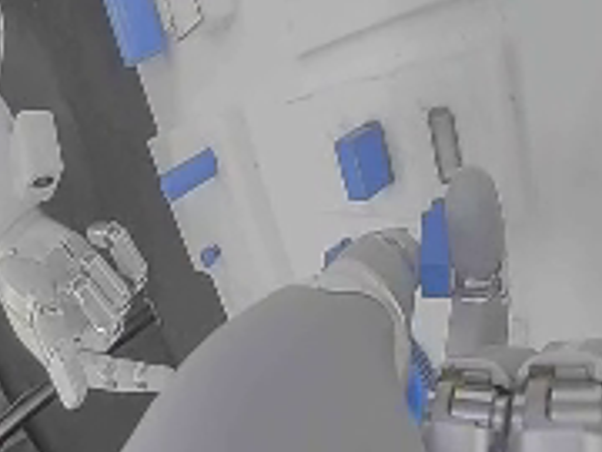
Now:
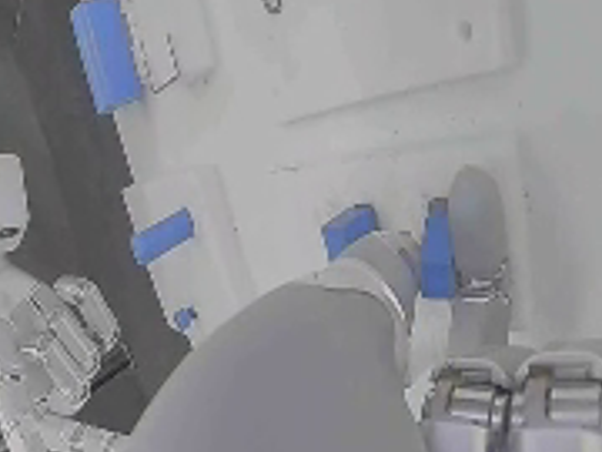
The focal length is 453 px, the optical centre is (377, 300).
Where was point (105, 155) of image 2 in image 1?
[129, 107]
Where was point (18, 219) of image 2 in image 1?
[52, 169]
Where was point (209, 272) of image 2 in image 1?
[231, 209]
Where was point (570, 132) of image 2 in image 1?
[548, 41]
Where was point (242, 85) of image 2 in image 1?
[260, 26]
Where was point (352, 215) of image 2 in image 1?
[361, 133]
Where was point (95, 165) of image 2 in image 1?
[120, 118]
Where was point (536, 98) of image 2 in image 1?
[517, 13]
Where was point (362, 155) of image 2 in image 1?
[369, 78]
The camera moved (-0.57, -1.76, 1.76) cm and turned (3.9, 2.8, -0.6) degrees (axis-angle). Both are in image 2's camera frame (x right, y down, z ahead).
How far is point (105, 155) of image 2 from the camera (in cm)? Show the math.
In image 1: (129, 107)
Lens distortion: too large to triangulate
Depth by eye ≈ 39.6 cm
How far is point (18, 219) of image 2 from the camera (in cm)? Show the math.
In image 1: (52, 169)
Lens distortion: too large to triangulate
Depth by eye ≈ 25.5 cm
